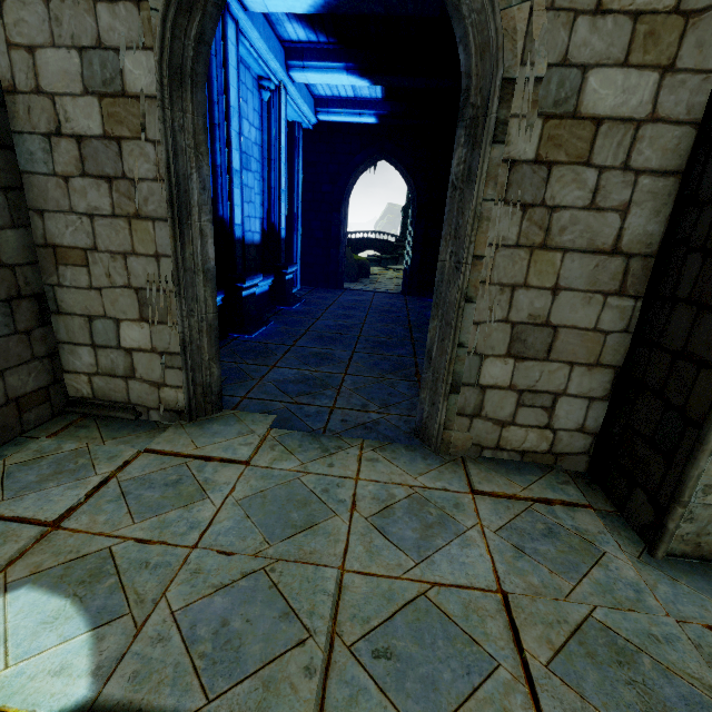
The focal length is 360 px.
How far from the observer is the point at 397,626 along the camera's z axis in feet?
6.98

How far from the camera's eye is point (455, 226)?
3293mm

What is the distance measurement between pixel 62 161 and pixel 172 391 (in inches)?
94.2

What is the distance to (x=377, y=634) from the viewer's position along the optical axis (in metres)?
2.08

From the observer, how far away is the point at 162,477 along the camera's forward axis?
3.21 metres

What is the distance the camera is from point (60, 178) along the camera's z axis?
3.36m

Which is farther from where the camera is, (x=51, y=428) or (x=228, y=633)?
(x=51, y=428)

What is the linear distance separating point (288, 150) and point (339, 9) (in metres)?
6.31

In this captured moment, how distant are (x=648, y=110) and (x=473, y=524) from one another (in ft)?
11.6

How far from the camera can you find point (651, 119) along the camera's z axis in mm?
2752

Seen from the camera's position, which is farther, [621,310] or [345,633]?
[621,310]

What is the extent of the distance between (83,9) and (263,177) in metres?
6.62

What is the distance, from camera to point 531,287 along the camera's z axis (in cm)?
323

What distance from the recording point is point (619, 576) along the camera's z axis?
8.42 feet

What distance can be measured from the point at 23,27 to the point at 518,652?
19.4ft

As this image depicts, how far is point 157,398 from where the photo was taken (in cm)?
402

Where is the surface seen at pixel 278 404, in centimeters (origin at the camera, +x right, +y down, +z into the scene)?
(-101, 63, 466)

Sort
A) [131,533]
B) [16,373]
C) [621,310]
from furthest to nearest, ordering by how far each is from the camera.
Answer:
1. [16,373]
2. [621,310]
3. [131,533]

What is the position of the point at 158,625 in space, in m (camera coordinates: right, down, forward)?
(-1.11, 1.52, 2.00)

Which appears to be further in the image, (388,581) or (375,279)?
(375,279)

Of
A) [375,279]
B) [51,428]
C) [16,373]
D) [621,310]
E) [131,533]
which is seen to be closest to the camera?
[131,533]

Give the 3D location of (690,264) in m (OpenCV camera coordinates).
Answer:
(2.54, -0.70, 2.70)

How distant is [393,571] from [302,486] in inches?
43.5
